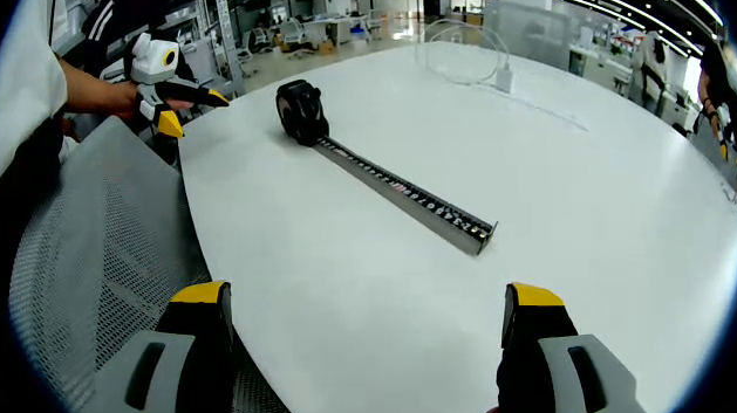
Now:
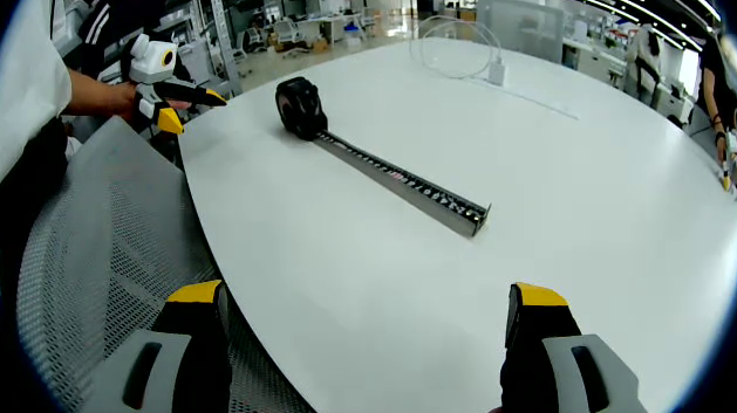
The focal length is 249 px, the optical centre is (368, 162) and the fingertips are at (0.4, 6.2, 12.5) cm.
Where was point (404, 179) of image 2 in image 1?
[407, 191]
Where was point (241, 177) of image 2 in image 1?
[239, 182]
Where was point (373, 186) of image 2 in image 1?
[374, 196]
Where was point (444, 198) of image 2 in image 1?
[449, 213]
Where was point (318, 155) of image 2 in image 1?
[318, 161]
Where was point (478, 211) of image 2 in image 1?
[484, 228]
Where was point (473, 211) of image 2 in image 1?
[479, 228]
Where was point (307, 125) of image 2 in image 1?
[308, 130]
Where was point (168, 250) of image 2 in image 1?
[162, 256]
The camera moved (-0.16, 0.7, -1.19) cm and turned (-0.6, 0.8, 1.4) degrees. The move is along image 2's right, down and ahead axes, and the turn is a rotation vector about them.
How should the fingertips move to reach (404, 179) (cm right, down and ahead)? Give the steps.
Same point in image 1: (407, 191)
Lens distortion: small
Without the rotation = (407, 191) rotated by (0.6, -0.8, -1.4) degrees = (404, 187)
Shift in y = 187 - 179 = 8 px, too small to triangulate
Depth by eye ≈ 25.2 cm
Right of the camera = (x - centre x) · depth / focal length = (404 - 368) · 25.2 / 249 = 3.6 cm
Down from the camera = (y - centre y) · depth / focal length = (179 - 162) · 25.2 / 249 = 1.7 cm
Offset = (right, down, depth) - fingertips = (3.6, 1.7, 25.2) - (0.4, 6.2, 12.5) = (3.2, -4.5, 12.7) cm
If I closed now, would that point be between the fingertips? no
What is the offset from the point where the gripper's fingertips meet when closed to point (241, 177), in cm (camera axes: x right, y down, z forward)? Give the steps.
Same point in image 1: (239, 182)
Lens distortion: small
Without the rotation = (239, 182) rotated by (0.6, -0.8, -1.4) degrees = (235, 183)
Shift in x = 235 - 241 = -6 px, too small to triangulate
Depth by eye ≈ 29.1 cm
Right of the camera ≈ -16.3 cm
Down from the camera ≈ 1.9 cm
Offset = (right, down, depth) - fingertips = (-16.3, 1.9, 29.1) - (0.4, 6.2, 12.5) = (-16.7, -4.3, 16.6) cm
If I closed now, would that point be between the fingertips? no
